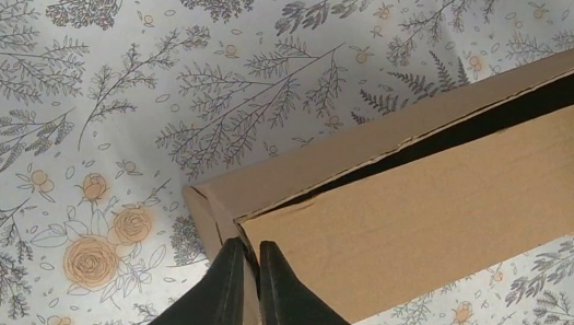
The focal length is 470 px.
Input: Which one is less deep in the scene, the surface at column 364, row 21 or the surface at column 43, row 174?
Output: surface at column 43, row 174
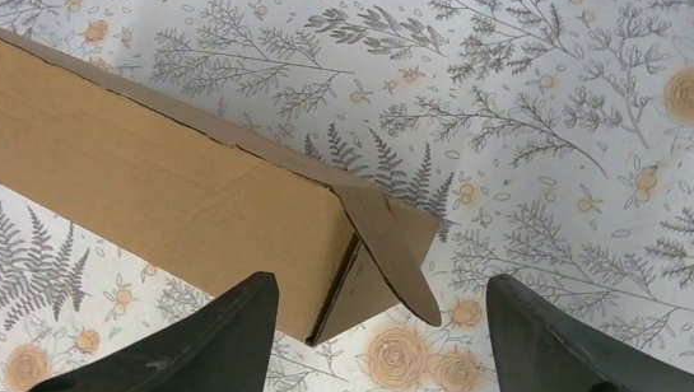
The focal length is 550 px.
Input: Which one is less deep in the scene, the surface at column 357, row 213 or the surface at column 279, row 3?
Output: surface at column 357, row 213
